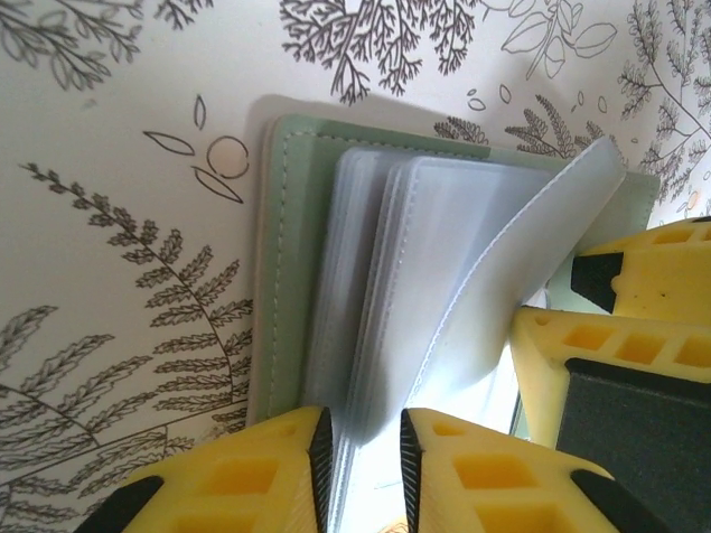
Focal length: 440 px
Q: distance from camera to the point at column 605, row 221? Give it in cm.
A: 15.8
Q: What's the spatial distance between the point at column 690, row 454 and the point at column 59, row 221? Give it in cm.
A: 11.4
Q: Taking 3 cm as the threshold, is the point at column 59, row 221 beyond it from the camera?
A: yes
Q: The point at column 277, row 213 is how far from the camera? Give it in cm.
A: 8.3
